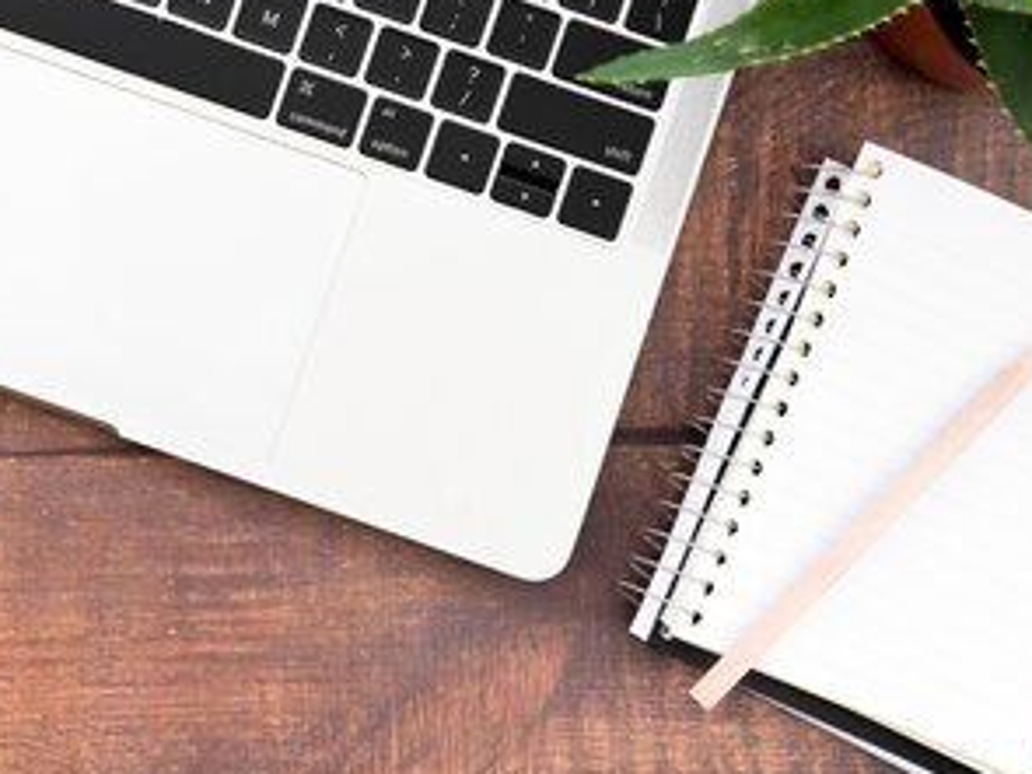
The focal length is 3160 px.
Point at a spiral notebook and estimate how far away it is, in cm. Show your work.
Location: (984, 523)
Edge pixels: (865, 747), (991, 201)
Apparent span = sqrt((991 - 865)^2 + (747 - 201)^2) = 560 px
Actual span: about 15.6 cm
Distance from the camera = focal length * actual span / apparent span = 3160 * 15.6 / 560 = 88.0 cm
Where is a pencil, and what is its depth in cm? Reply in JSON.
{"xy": [872, 523], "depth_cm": 87.2}
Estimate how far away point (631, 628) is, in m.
0.900
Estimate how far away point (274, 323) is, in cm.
88.1
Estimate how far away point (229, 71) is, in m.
0.877
